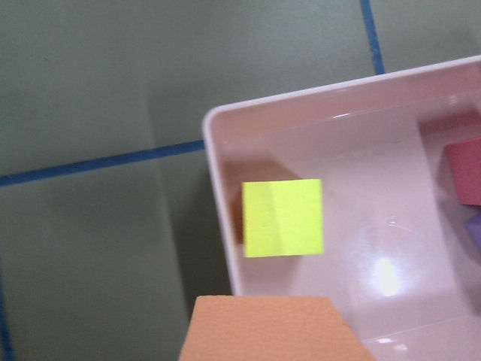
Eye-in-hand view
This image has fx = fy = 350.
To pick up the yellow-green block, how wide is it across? approx. 2.5 in
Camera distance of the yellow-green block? approx. 11.2 in
